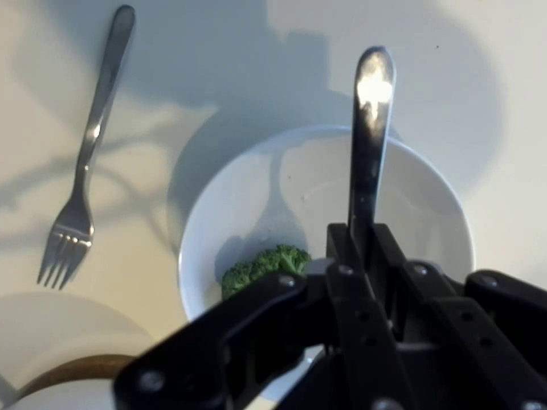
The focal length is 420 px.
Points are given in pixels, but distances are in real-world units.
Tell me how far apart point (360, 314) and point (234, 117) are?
8.42 inches

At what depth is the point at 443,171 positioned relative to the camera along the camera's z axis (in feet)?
0.977

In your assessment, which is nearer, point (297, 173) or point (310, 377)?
point (310, 377)

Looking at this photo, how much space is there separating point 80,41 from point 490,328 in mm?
288

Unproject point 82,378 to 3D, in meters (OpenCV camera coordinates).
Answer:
(-0.141, 0.129, 0.311)

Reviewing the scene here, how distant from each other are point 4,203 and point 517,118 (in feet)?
1.198

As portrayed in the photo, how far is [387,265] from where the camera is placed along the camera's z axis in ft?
0.448

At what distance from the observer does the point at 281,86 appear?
284 millimetres

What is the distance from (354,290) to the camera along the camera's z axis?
0.115m

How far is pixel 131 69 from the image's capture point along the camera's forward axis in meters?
0.281

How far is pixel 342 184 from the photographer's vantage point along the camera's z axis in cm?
29.6

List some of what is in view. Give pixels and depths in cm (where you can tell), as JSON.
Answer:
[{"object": "handle", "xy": [371, 109], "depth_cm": 14.9}, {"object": "bowl", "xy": [419, 187]}]

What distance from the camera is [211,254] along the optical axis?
0.295 metres

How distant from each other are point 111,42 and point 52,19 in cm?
4.0

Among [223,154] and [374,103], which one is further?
[223,154]

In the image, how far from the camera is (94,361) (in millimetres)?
321

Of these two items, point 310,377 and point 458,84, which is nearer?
point 310,377

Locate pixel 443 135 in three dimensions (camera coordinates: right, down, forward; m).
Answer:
(0.120, -0.049, 0.293)
